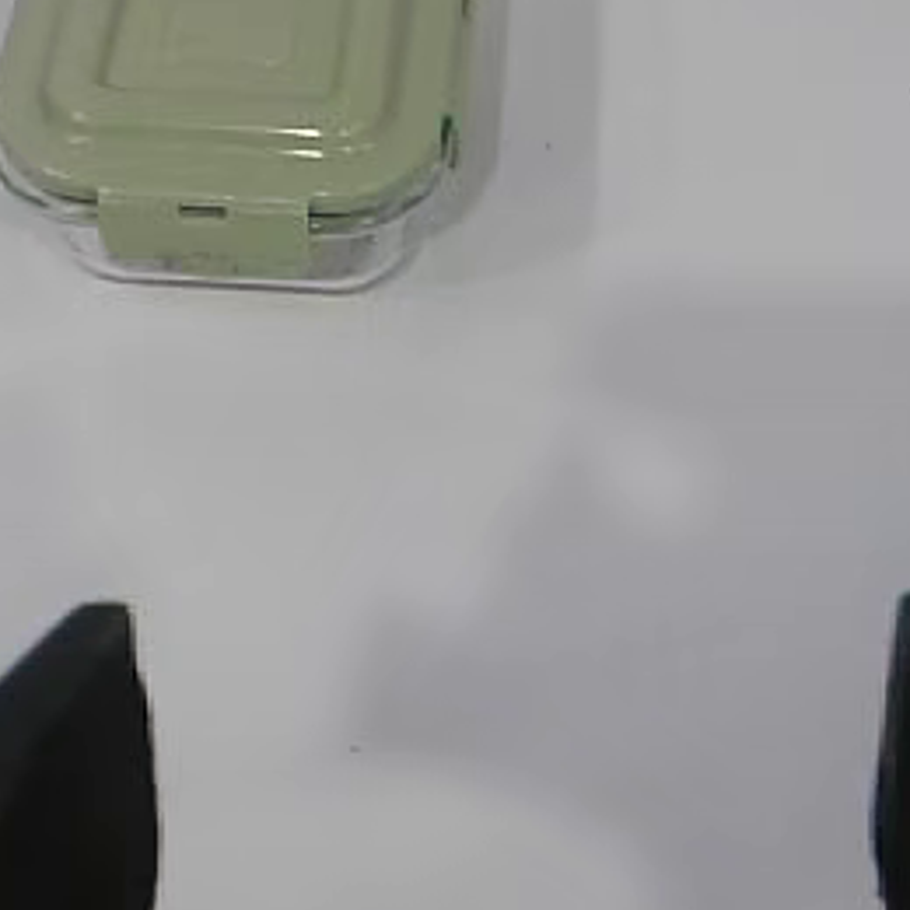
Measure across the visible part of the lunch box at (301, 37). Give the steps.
Real span ≈ 10.6 cm
Endpoints: (9, 20), (473, 48)
Span in pixels = √((473 − 9)² + (48 − 20)²) = 465 px
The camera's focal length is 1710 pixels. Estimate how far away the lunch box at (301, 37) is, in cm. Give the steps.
Depth = focal length × real span ÷ span in pixels = 1710 × 10.6 ÷ 465 = 39.0 cm
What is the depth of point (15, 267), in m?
0.423
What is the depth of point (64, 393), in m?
0.403
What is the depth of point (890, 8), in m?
0.493
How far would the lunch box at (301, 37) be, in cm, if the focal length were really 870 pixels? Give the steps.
Depth = focal length × real span ÷ span in pixels = 870 × 10.6 ÷ 465 = 19.8 cm
